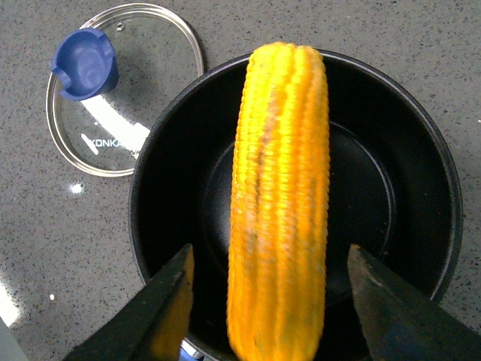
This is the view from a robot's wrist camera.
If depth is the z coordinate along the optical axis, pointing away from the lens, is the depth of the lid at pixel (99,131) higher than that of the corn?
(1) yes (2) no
1
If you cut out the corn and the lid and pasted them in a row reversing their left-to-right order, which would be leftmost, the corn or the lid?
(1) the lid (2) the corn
2
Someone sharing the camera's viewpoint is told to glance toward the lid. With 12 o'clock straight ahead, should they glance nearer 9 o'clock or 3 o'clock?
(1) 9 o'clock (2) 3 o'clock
1
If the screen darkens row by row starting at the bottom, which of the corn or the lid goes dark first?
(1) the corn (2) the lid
1
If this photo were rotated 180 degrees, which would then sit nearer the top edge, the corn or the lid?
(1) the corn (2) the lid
1
